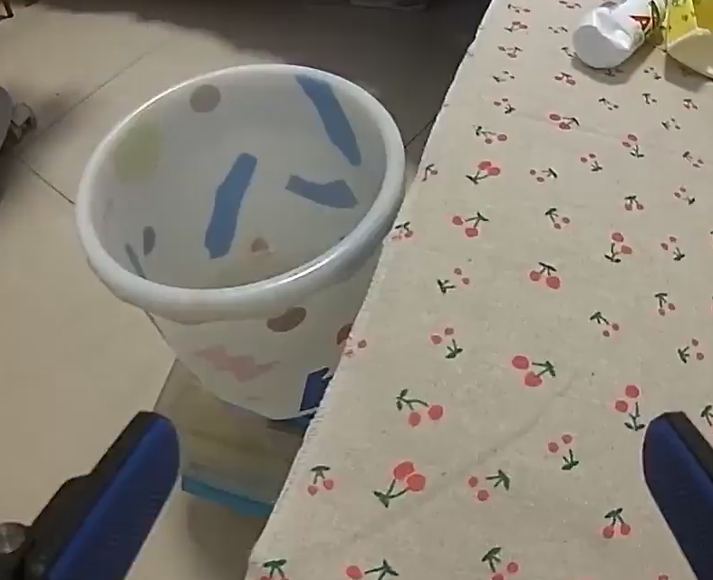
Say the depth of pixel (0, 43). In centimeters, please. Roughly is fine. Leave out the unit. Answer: 114
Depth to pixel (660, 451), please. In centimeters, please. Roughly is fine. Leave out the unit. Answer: 9
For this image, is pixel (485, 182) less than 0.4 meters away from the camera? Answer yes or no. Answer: Yes
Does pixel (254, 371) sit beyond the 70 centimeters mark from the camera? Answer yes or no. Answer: No
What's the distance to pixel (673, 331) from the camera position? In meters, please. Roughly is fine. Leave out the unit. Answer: 0.21
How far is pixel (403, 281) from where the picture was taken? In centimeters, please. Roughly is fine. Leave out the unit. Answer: 23
